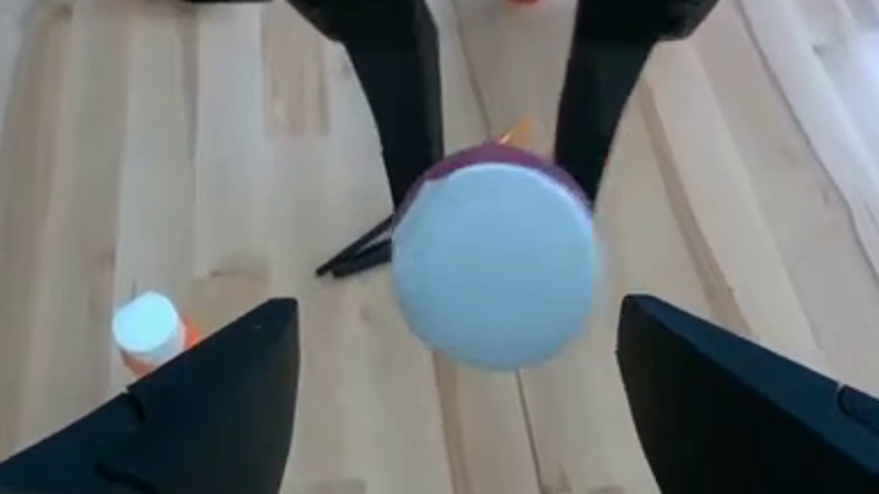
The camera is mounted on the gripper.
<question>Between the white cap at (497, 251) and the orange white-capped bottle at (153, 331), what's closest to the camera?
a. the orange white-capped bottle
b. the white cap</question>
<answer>b</answer>
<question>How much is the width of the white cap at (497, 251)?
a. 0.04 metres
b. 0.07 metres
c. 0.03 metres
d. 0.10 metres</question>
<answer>c</answer>
